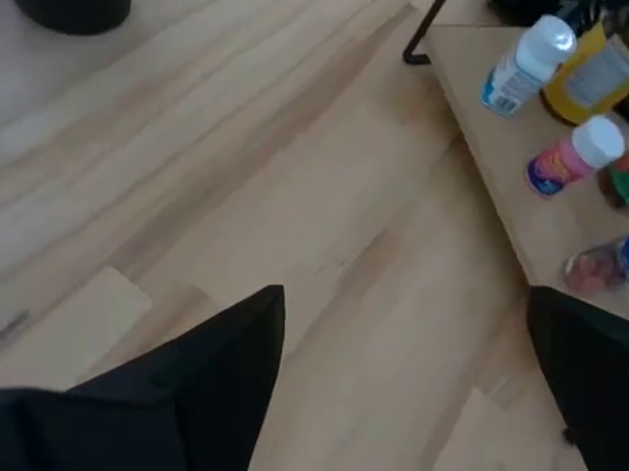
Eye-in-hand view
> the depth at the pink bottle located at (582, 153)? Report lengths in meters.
0.348 meters
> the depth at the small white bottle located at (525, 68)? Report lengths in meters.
0.373 meters
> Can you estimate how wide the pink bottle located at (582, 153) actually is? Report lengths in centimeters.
3.6 centimeters
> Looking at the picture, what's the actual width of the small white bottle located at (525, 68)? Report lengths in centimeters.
4.1 centimeters
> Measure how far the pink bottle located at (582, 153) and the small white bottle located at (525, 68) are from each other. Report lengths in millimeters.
89 millimeters
